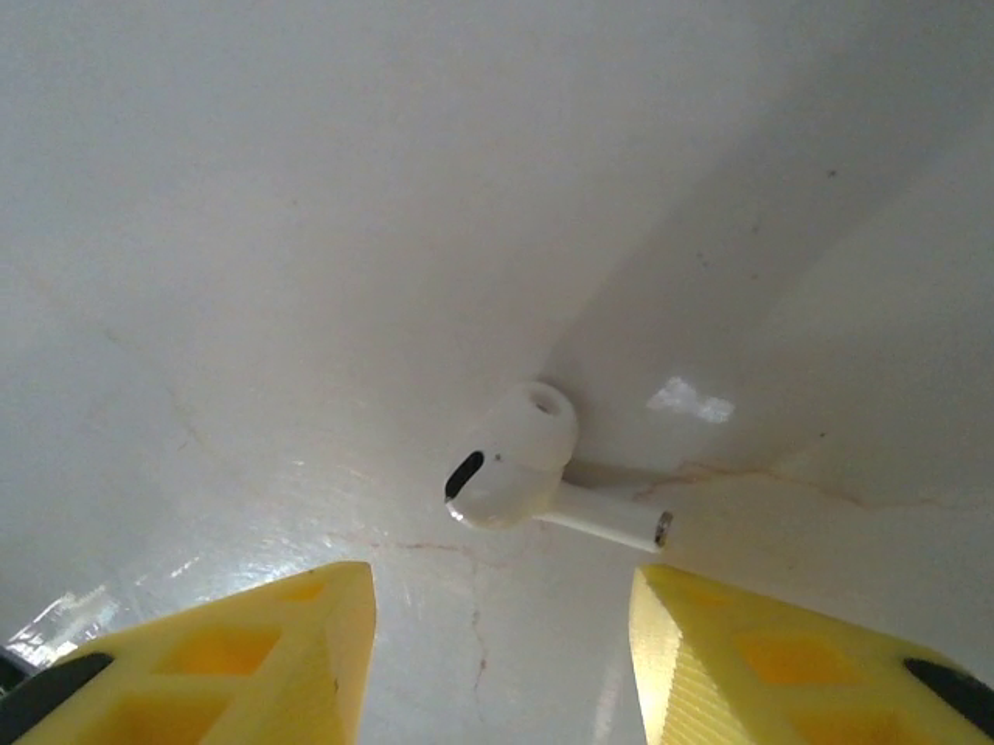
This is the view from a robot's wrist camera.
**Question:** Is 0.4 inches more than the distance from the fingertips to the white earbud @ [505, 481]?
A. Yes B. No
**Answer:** B. No

